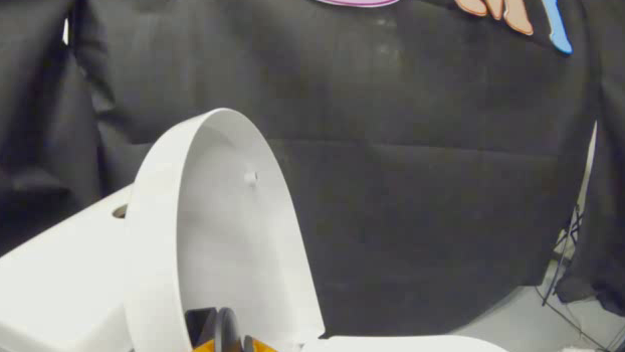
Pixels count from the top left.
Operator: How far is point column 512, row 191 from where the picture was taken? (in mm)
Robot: The camera is 767 millimetres from point column 512, row 191.
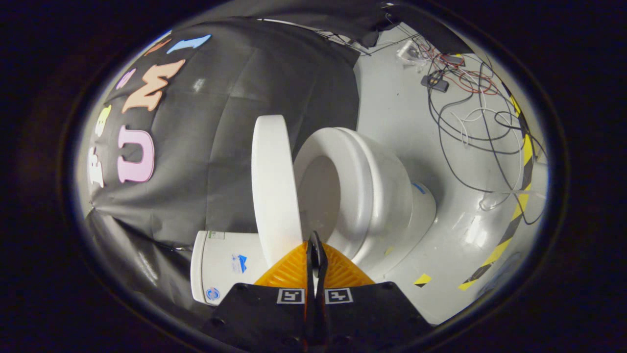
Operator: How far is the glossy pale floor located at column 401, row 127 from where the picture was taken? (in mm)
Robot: The camera is 534 millimetres from the glossy pale floor located at column 401, row 127.
